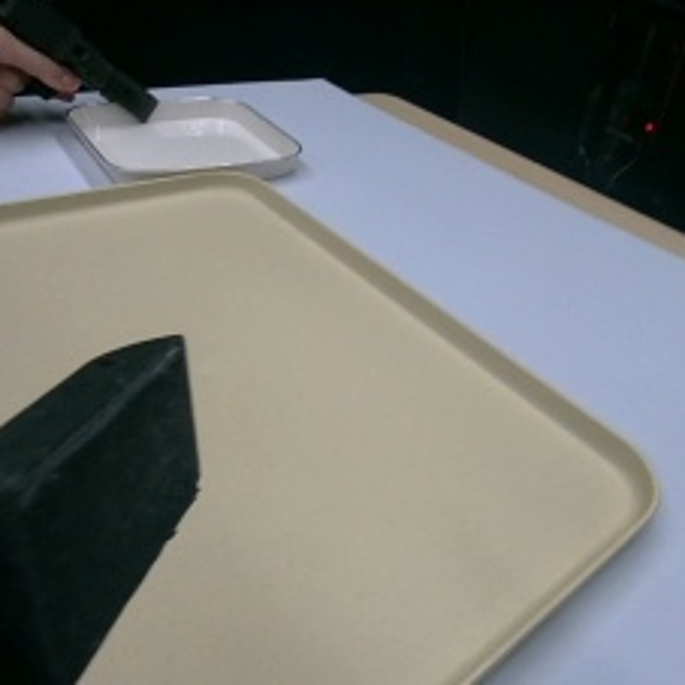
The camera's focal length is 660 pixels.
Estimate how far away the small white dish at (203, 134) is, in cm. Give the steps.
Actual span: about 16.3 cm
Opposite edges: (82, 137), (291, 137)
Span in pixels = 291 - 82 = 209 px
Depth = focal length * actual span / span in pixels = 660 * 16.3 / 209 = 51.5 cm
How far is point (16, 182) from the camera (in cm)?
44.4
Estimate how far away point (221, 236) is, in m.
0.422
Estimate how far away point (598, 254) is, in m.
0.493
